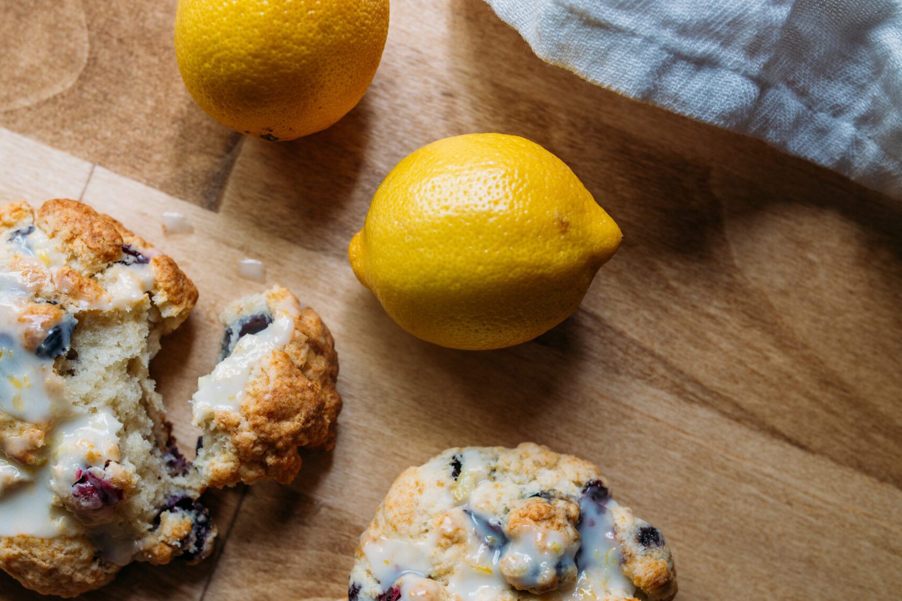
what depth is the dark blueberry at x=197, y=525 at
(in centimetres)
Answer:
Close to 31.3cm.
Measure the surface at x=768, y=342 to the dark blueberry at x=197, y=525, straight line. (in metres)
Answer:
They're about 0.197m apart.
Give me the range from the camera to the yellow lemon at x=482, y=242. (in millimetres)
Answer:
276mm or so.
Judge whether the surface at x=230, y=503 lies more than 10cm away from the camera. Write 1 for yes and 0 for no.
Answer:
1
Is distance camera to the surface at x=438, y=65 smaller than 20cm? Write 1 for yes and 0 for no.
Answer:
0
